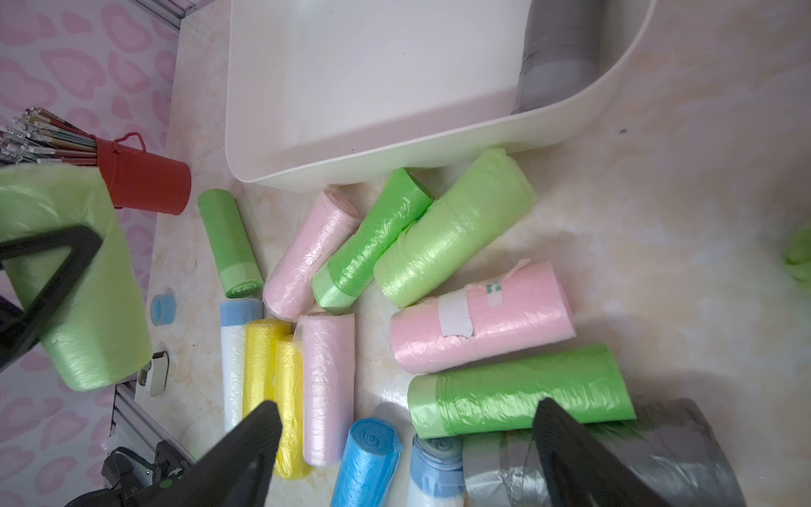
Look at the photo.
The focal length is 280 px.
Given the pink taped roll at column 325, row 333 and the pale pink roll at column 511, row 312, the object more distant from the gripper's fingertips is the pink taped roll.
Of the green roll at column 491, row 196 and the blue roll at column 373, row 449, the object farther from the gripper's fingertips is the blue roll.
